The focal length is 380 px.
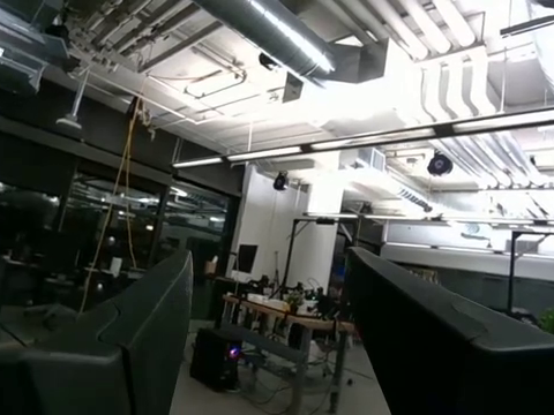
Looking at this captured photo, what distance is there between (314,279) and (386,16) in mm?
2939

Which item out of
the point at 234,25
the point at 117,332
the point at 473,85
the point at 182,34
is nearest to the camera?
the point at 117,332

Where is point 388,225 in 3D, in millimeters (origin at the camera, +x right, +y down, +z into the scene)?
(1423, 230, 5014)

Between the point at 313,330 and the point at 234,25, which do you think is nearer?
the point at 234,25

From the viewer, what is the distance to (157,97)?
12.481 ft

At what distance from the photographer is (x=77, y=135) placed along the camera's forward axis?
3.830 metres

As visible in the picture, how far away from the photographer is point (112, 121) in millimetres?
4102

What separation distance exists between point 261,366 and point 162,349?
3.429 m

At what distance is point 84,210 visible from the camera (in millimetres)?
3832

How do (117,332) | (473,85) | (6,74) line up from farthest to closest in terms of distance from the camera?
1. (6,74)
2. (473,85)
3. (117,332)

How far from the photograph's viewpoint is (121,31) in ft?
9.040

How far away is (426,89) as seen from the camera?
257.2 cm

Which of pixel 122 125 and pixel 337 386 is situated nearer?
pixel 337 386

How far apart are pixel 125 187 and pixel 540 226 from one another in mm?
4579

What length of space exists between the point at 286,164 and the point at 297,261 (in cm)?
119.5

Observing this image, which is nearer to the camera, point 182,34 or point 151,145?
point 182,34

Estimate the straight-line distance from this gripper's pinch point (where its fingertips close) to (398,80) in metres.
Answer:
2.616

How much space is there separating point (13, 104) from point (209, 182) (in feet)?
7.426

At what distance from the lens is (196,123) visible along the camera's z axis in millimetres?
4200

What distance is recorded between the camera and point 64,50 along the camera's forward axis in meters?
2.689

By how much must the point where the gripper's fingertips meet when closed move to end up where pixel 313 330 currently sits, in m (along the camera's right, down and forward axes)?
(0.254, 0.863, 2.620)

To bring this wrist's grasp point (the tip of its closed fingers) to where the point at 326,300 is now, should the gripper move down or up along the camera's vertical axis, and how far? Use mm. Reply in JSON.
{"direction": "down", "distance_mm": 699}

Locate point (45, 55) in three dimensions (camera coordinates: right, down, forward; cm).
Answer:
(-185.1, -121.7, 281.2)

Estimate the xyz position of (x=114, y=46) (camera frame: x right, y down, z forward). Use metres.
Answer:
(-1.320, -1.312, 2.920)

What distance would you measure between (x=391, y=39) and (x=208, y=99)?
1950 mm

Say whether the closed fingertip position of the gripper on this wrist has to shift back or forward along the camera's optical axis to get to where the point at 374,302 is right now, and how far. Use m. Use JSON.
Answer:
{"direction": "back", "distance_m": 0.021}

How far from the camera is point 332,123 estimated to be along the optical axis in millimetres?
3672
